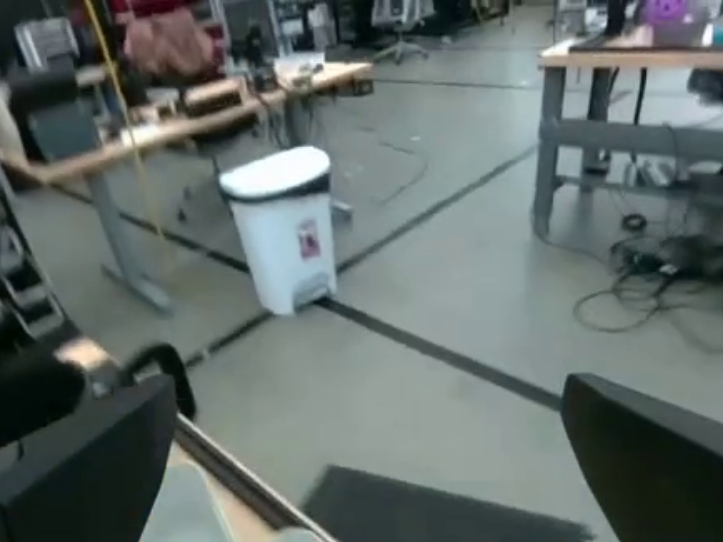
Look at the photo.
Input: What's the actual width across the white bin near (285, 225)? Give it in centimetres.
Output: 38.1
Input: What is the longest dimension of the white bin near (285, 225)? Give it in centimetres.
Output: 63.6
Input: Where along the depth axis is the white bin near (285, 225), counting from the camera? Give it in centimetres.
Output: 211.8
